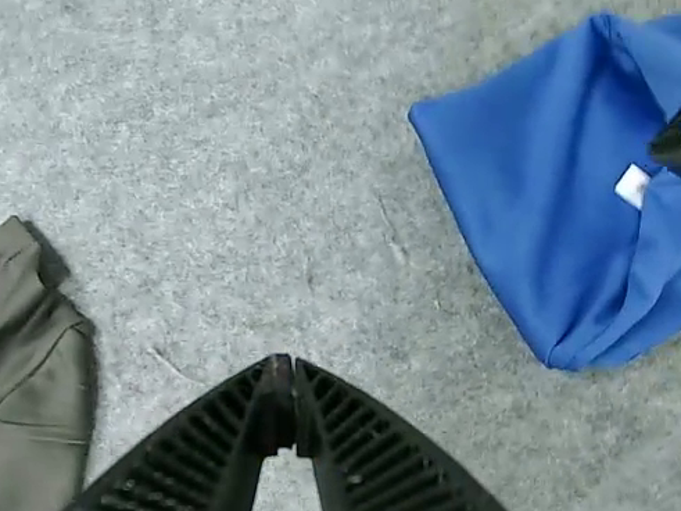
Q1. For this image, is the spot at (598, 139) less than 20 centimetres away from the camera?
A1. no

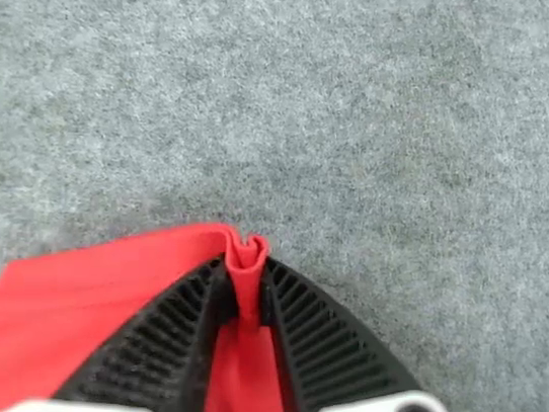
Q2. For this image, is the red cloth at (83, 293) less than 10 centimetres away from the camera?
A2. no

